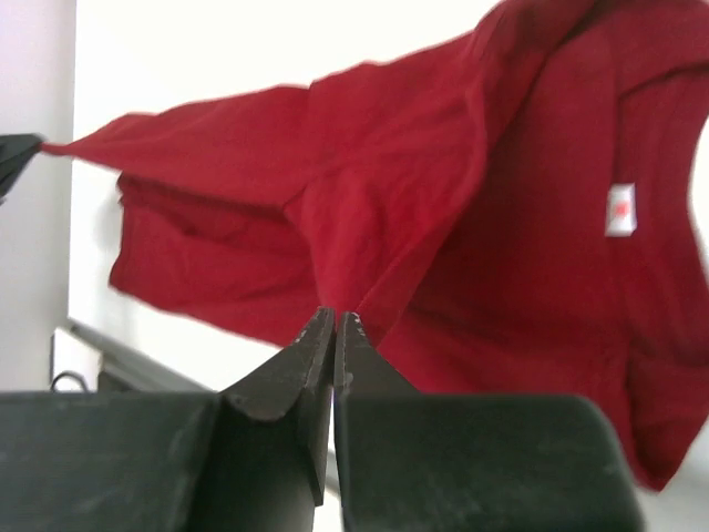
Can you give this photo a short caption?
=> Red garment being stretched over a white surface
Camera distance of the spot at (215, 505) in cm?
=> Roughly 4.0 cm.
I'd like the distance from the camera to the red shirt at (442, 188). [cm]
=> It's 29.5 cm away.
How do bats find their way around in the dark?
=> Many bats use echolocation, making high-pitched calls and listening for the echoes.
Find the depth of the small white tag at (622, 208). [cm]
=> About 23.4 cm from the camera.
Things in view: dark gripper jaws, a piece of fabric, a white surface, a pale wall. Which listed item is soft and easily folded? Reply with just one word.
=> Fabric
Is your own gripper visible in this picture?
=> Yes, its dark jaws can be seen at the bottom of the picture.
